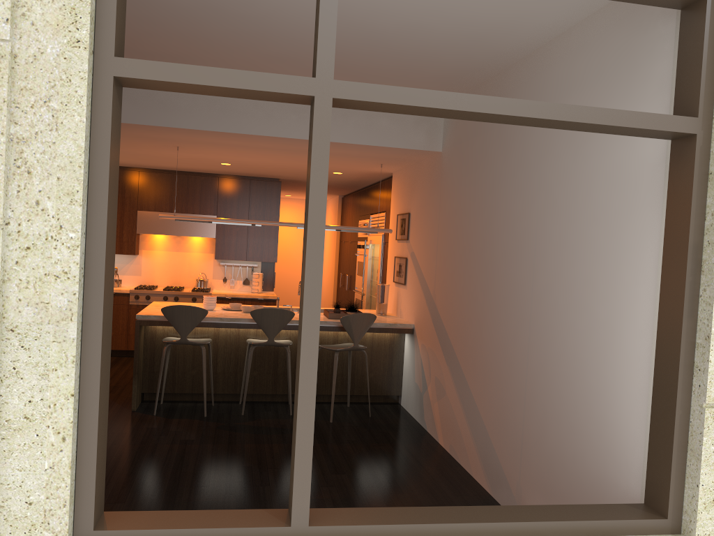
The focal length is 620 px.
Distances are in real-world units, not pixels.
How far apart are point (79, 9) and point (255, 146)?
4076 millimetres

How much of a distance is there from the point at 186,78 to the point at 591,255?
221 cm

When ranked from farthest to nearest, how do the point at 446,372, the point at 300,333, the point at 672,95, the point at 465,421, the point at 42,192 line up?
the point at 446,372 → the point at 465,421 → the point at 672,95 → the point at 300,333 → the point at 42,192

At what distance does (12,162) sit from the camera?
1.97 metres

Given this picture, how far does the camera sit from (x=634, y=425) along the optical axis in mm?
2822

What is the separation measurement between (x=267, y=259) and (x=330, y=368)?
2.93m

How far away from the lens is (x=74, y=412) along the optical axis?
6.72ft

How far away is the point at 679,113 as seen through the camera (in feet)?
8.33

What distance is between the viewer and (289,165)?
7.42 meters

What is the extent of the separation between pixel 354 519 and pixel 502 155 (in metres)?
2.91

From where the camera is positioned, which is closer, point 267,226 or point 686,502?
point 686,502

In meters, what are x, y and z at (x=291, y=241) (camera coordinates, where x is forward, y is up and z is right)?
(12.84, 0.54, -1.37)

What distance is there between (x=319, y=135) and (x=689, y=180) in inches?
58.5

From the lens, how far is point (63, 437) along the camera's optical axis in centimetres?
203

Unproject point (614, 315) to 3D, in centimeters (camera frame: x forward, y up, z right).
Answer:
(301, -23, 125)

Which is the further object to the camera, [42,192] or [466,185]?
[466,185]

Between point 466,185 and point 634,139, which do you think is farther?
point 466,185

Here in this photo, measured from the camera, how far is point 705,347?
2.42 meters

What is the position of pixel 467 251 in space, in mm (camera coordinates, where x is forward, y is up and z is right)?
(4971, 132, 888)

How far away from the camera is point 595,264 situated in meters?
3.20

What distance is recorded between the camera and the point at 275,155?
6.64 meters

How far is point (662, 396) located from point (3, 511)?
8.15ft

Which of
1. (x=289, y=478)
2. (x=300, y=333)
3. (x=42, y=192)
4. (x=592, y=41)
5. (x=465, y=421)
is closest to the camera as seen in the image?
(x=42, y=192)
